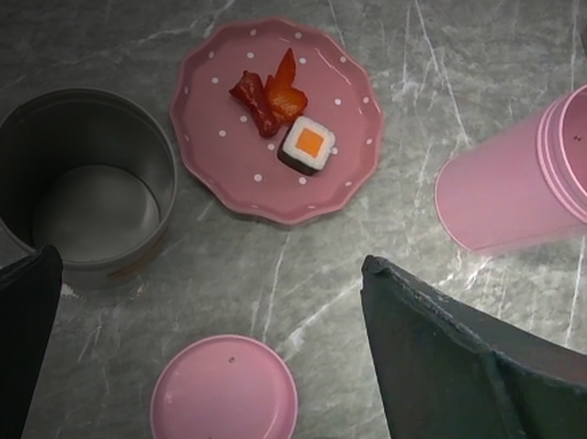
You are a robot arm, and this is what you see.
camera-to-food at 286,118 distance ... 47.2 cm
